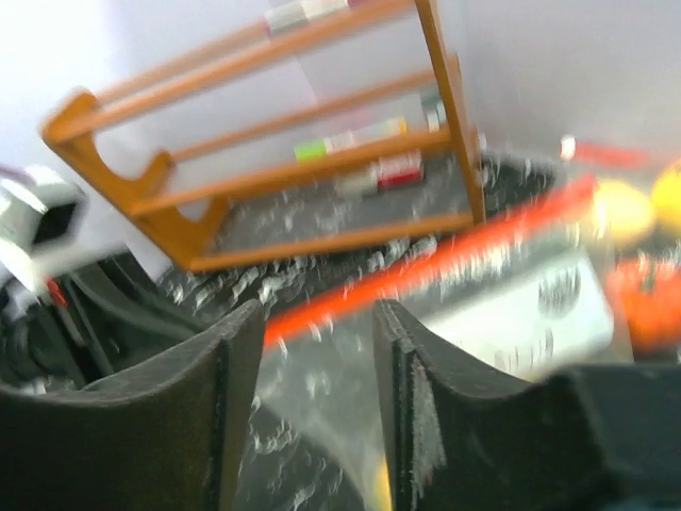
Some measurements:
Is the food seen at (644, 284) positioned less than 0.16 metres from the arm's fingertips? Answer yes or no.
no
